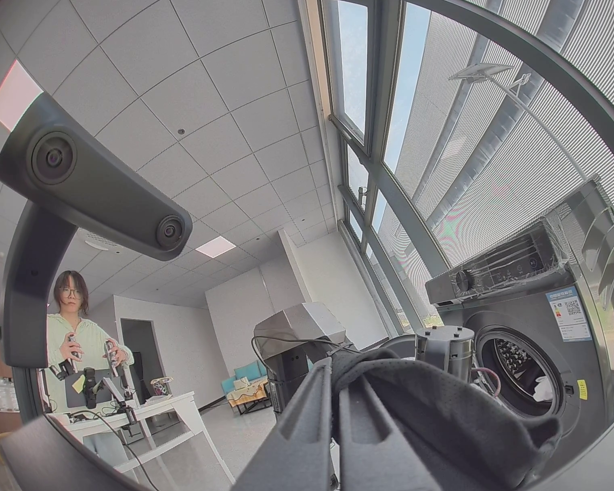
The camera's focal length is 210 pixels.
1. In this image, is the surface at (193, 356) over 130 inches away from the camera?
Yes.
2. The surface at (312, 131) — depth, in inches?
Around 98.0 inches.
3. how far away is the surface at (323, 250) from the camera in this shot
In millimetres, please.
Around 5028 millimetres.
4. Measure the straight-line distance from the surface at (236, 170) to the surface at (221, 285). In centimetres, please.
Around 364.7 centimetres.
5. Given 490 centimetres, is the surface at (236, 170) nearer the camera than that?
Yes.
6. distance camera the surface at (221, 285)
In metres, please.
Around 5.341 metres.
